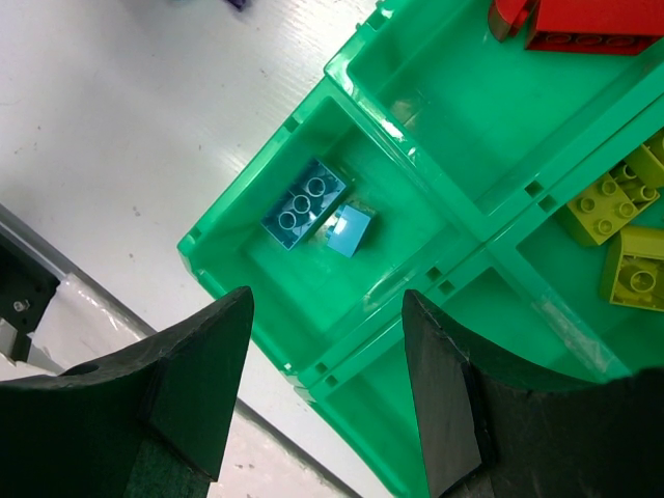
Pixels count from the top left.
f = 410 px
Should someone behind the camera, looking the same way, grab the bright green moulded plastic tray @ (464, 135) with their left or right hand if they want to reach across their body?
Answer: left
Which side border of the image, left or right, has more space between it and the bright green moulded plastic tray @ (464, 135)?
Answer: left
